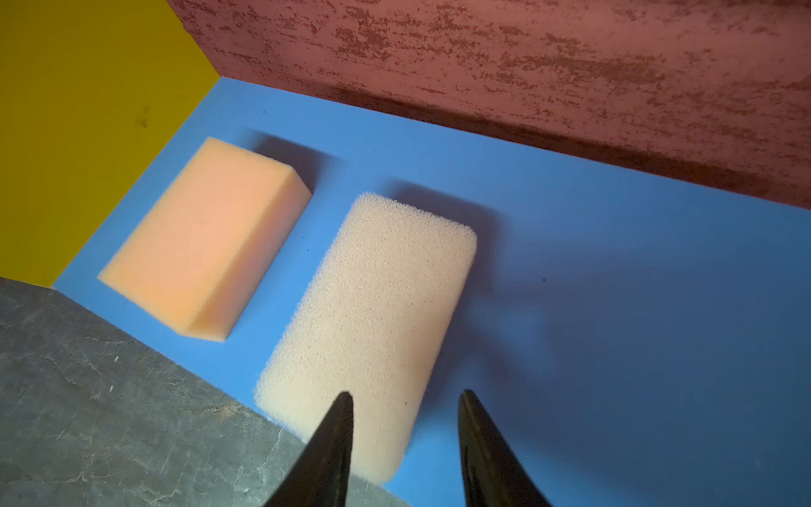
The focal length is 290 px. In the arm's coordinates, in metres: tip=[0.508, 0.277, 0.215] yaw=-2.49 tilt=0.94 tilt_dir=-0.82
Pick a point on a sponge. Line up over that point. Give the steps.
Sponge: at (364, 335)
Spot straight below the gripper: (405, 407)
Offset right in the image: about -0.019 m
Offset up in the image: about 0.027 m
Image right, in the arm's axes = (cos(yaw), sin(yaw)) = (cos(-2.49), sin(-2.49)) = (-0.795, -0.606)
Image up, in the arm's axes = (-sin(yaw), cos(yaw)) = (0.606, -0.795)
Move = offset right * image right + offset up * image up = -0.019 * (-0.795, -0.606) + 0.027 * (0.606, -0.795) = (0.031, -0.010) m
Target = tip + move = (0.508, 0.277) + (0.031, -0.010) = (0.539, 0.267) m
Length of the move = sqrt(0.031^2 + (-0.010)^2) = 0.033 m
Lined up before the move (within 0.02 m)? 0.033 >= 0.02, so no
